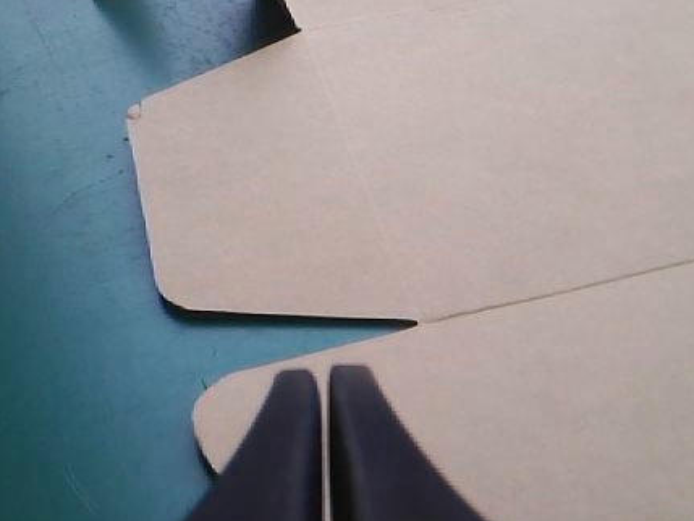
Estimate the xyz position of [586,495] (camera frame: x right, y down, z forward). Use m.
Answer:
(0.081, 0.080, 0.283)

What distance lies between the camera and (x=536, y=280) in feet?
1.121

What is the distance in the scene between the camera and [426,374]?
31.1 centimetres

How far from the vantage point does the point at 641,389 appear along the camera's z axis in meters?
0.311

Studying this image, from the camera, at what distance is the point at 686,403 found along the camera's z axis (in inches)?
12.10

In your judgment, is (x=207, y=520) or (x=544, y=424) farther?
(x=544, y=424)

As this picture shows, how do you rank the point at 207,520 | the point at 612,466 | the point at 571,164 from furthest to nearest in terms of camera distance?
the point at 571,164 → the point at 612,466 → the point at 207,520

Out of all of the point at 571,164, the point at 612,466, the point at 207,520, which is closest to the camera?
the point at 207,520

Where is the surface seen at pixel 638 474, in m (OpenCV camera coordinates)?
(0.101, 0.074, 0.289)

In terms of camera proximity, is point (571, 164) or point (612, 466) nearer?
point (612, 466)

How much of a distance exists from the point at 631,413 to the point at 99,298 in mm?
212

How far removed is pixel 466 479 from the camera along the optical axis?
0.285 m

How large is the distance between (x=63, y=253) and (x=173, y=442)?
0.106 metres

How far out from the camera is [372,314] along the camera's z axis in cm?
32.8

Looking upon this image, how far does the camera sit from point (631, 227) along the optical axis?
0.363 m

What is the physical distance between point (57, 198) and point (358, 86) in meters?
0.163

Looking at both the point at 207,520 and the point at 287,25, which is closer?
the point at 207,520

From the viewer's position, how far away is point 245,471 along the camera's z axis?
88mm

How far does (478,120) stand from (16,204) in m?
0.227

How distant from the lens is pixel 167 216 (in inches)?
14.12

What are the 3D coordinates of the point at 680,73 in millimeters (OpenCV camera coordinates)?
(178, -101, 435)

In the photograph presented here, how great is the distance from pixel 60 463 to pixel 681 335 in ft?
0.789

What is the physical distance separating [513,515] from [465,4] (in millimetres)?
308
